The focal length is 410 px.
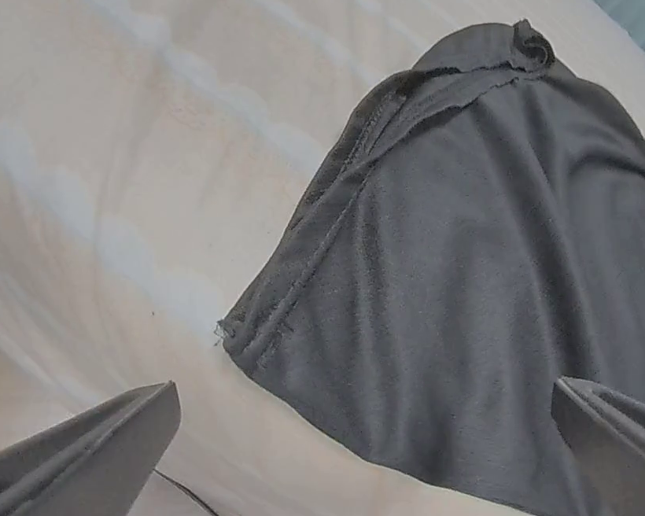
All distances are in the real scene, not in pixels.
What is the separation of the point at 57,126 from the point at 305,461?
0.487 ft

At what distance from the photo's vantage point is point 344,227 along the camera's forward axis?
0.147 metres

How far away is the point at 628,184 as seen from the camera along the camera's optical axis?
29.2 centimetres

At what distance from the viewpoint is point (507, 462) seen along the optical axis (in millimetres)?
135

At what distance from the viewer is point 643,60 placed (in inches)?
31.96

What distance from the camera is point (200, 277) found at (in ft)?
0.428

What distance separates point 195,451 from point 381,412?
3.87 inches

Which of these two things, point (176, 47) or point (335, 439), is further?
point (176, 47)

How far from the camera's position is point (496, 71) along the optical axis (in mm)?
259

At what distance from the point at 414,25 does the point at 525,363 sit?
0.748 feet

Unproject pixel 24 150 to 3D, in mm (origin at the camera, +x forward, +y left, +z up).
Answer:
(122, 104, 33)

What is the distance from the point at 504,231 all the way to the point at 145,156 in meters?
0.157

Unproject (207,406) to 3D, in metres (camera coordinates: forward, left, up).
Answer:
(0.144, 0.042, -0.054)

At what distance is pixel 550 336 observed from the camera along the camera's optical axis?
0.164 m

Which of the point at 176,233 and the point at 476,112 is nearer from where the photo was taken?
the point at 176,233

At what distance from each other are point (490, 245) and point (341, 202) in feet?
0.241

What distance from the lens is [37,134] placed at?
0.406 ft

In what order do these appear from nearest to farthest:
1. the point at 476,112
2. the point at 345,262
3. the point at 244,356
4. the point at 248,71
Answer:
1. the point at 244,356
2. the point at 345,262
3. the point at 248,71
4. the point at 476,112

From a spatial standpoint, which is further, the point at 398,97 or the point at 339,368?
the point at 398,97

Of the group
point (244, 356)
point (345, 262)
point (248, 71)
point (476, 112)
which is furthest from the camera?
point (476, 112)

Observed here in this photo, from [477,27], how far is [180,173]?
27.0 cm

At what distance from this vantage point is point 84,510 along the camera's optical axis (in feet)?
0.208

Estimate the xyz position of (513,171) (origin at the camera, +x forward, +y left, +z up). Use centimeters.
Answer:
(20.2, -10.3, 4.5)
